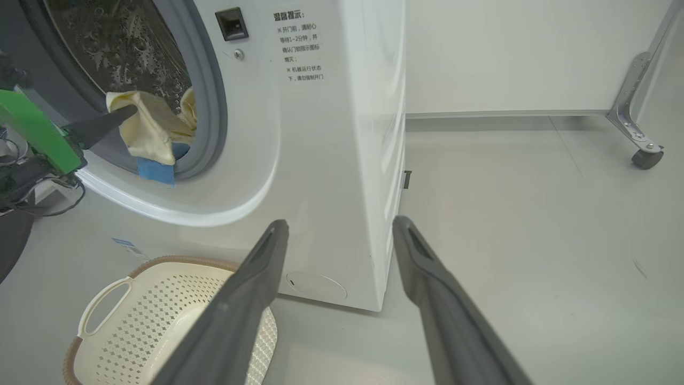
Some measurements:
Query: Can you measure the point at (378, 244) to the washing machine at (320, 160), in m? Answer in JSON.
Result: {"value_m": 0.163}
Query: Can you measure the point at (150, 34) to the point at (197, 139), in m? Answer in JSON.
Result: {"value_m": 0.369}
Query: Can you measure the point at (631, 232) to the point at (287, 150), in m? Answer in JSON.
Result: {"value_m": 0.724}
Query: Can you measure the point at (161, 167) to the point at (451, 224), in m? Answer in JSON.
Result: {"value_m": 0.573}
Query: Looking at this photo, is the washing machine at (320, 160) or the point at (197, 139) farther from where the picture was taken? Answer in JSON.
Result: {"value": "point at (197, 139)"}
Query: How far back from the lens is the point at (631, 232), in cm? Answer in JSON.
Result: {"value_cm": 52.3}
